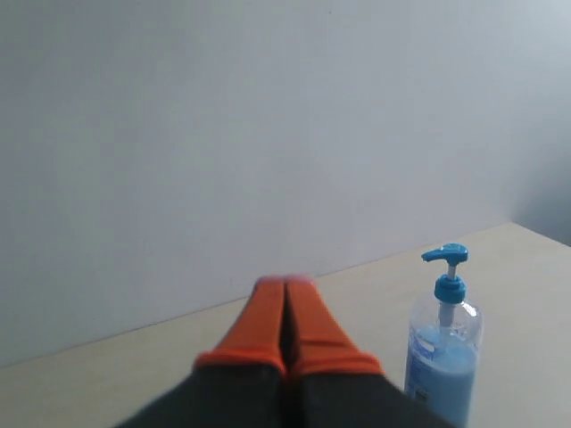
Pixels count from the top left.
Prompt: How far back from the spot at pixel (107, 126) is the spot at pixel (468, 295) along the optical axis, in mm? Digits only.
Response: 212

Prompt: What distance is the spot at pixel (31, 85) from the camera at, in mm? Digits only.
Response: 585

Prompt: Could you estimate how far the spot at pixel (54, 153) is from the camera, in mm? Digits only.
Response: 626

